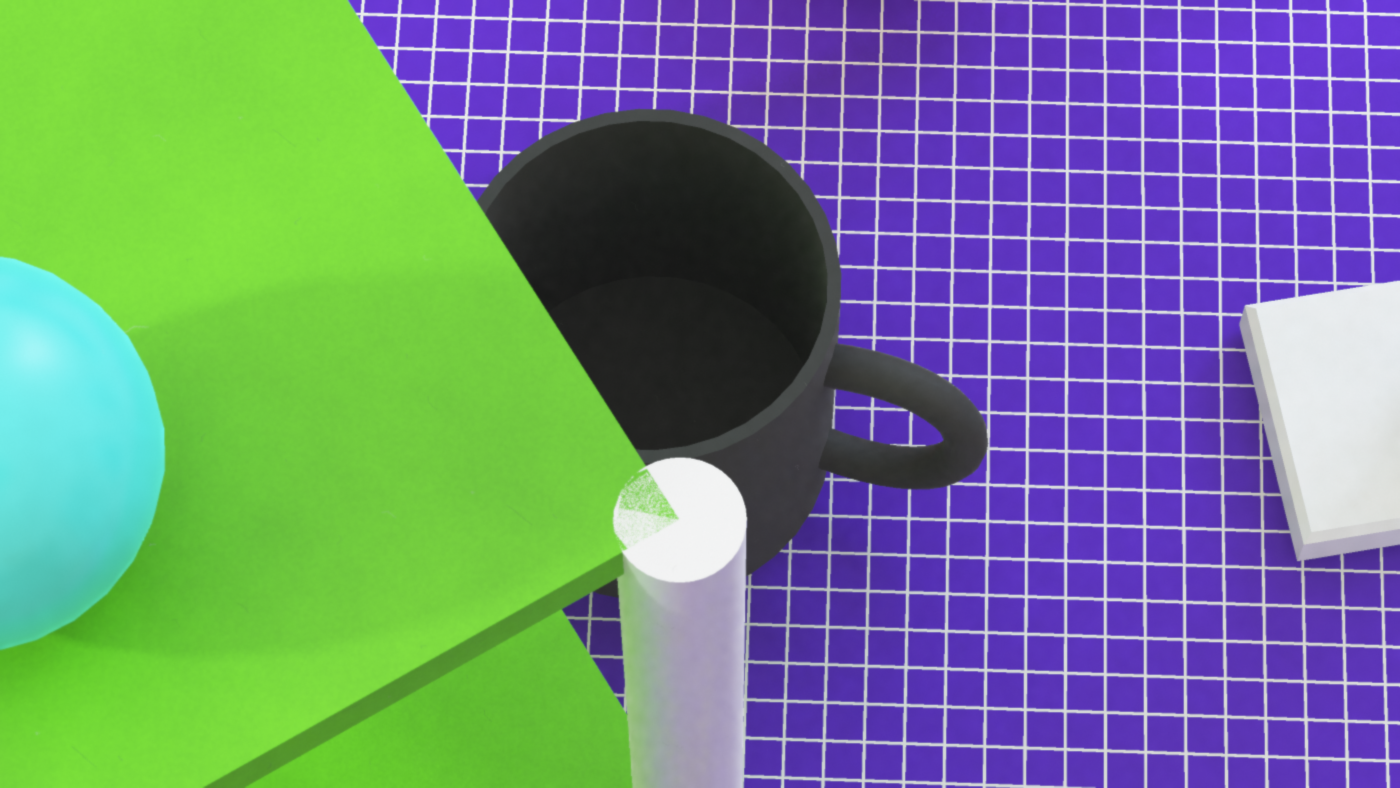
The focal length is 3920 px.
The vector from the mug seen at (714,312) to the surface at (734,209) has a length of 4.8 cm.
From the lens, the mug seen at (714,312) is about 93.4 cm away.
Between the surface at (266,382) and the surface at (860,751), the one that lies farther from the camera is the surface at (860,751).
Along the camera's viewing axis, the surface at (827,297) is 84.5 cm out.
From the lens, the surface at (1290,773) is about 89.3 cm away.
Comparing how far the surface at (739,478) and the surface at (632,553) are from the camera, the farther is the surface at (739,478).
The surface at (734,209) is at a depth of 89.2 cm.
In the real scene, the surface at (266,382) and the surface at (860,751) are separated by 33.1 cm, point to point.
